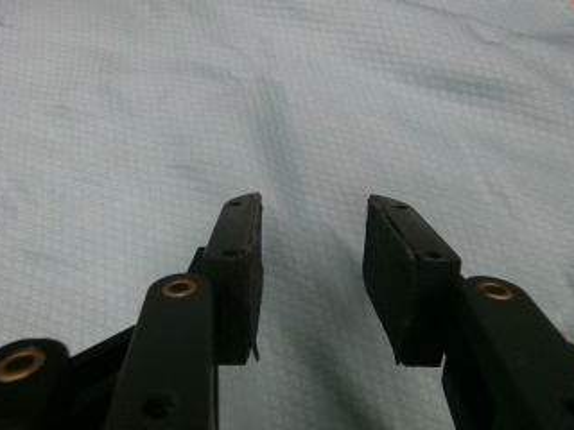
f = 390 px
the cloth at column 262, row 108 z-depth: 140 millimeters
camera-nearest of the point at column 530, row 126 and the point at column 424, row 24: the point at column 530, row 126
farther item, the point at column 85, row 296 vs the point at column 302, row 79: the point at column 302, row 79
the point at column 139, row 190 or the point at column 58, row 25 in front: the point at column 139, row 190
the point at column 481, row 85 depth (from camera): 145 millimeters
